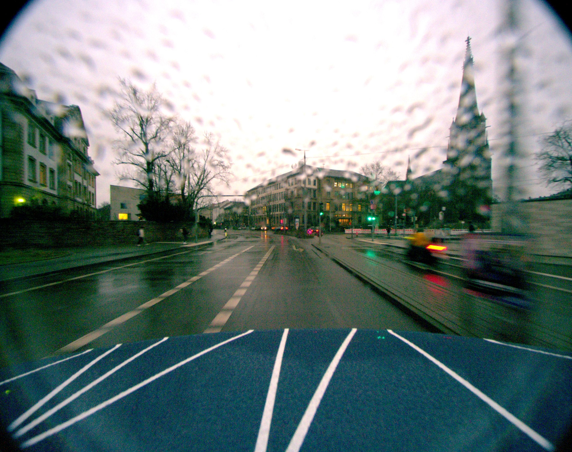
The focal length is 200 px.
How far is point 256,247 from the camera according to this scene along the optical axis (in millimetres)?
16706

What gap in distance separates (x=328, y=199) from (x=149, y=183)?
5550 cm

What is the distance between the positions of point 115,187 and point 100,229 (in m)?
63.4

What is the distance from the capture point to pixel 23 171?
21914 millimetres

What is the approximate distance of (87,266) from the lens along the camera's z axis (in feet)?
30.1

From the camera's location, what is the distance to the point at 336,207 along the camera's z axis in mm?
74449

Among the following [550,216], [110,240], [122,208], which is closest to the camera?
[550,216]

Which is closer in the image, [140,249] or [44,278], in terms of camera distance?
[44,278]

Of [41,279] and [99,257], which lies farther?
[99,257]

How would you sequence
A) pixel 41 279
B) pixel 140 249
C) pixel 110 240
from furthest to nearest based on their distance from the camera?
pixel 110 240
pixel 140 249
pixel 41 279

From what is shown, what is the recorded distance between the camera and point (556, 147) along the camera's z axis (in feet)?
125

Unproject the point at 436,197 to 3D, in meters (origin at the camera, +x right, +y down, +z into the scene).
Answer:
(44.10, -8.96, 59.43)

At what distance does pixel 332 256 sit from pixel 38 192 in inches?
1435

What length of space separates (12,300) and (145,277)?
2.90 meters

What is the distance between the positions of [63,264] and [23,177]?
2316 cm

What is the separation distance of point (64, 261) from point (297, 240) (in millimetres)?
18602

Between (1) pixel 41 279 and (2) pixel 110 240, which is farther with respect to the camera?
(2) pixel 110 240

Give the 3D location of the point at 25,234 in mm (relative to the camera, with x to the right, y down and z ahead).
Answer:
(-18789, 462, 14408)

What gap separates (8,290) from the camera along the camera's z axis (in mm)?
6343

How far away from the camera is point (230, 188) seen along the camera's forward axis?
28148 millimetres

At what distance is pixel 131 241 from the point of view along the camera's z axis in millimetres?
20050

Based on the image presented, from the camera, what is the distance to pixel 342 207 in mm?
75257

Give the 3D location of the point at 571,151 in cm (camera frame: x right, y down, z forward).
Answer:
(4755, -1283, 3359)
